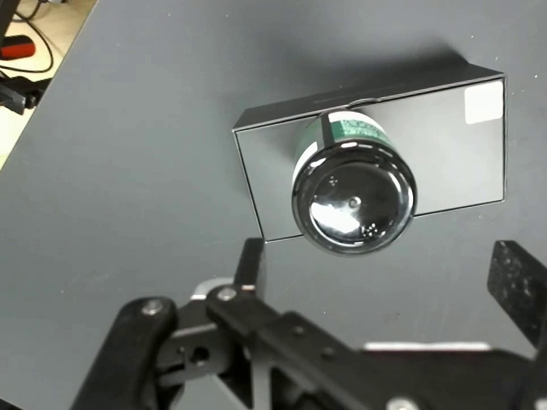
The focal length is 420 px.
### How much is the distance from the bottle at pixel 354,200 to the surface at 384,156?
2.6 centimeters

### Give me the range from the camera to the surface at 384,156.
19.7 centimeters

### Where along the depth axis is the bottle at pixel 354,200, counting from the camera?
20.6 centimeters

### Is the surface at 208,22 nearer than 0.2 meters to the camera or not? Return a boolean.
false

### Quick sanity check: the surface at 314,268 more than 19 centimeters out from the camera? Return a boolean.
true

